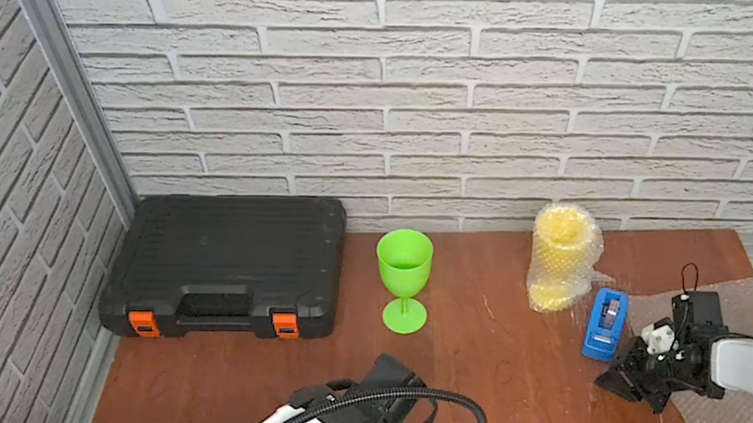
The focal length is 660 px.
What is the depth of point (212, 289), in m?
1.052
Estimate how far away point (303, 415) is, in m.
0.579
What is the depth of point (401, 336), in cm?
109.0
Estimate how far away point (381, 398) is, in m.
0.682
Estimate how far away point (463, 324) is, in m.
1.106
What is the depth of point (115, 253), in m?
1.161
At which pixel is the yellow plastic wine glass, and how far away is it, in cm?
(563, 233), 105.3 cm
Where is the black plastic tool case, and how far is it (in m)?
(188, 263), 1.099 m
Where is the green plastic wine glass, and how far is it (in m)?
(404, 256), 1.033 m
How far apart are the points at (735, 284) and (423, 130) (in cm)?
60.5
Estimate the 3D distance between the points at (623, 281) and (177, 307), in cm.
75.0
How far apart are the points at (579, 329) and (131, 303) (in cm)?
71.9
